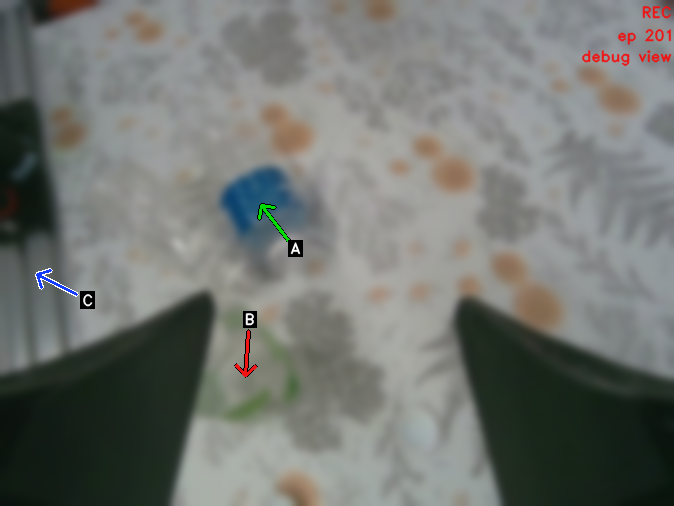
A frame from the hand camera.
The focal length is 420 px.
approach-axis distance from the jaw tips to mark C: 16.1 cm
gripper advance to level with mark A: 16.6 cm
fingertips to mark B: 11.0 cm
